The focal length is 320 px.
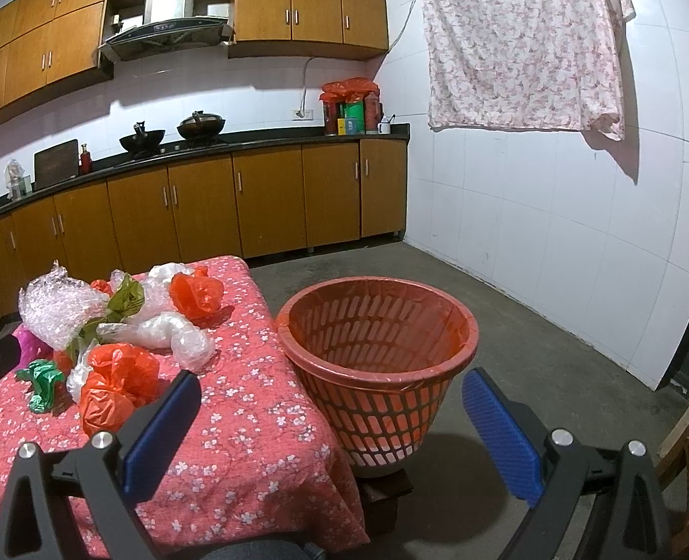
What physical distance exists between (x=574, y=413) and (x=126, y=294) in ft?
3.922

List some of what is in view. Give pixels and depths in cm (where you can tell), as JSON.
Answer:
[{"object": "orange slotted basket", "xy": [377, 356], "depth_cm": 57.8}, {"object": "flowered sheet", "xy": [525, 39]}]

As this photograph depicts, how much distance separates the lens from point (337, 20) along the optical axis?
1629 mm

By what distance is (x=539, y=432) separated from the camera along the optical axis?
2.73 inches

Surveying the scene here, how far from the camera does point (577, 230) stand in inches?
41.04

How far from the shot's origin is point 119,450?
0.189 ft

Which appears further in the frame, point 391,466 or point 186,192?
point 186,192

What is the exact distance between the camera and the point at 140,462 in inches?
2.34

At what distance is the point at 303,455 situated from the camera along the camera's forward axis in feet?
0.772

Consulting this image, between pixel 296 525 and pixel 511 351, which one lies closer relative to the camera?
pixel 296 525

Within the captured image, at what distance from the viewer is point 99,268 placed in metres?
1.473

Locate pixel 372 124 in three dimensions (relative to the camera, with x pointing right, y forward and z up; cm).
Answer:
(21.0, 213.7, 115.3)

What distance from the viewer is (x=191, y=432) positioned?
240 millimetres

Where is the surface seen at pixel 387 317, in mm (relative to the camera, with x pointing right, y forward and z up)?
(78, 561, -67)

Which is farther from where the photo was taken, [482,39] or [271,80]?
[271,80]

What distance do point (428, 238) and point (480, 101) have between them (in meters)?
0.955

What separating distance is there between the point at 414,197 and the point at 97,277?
213.1 centimetres

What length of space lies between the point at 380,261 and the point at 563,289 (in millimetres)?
1117
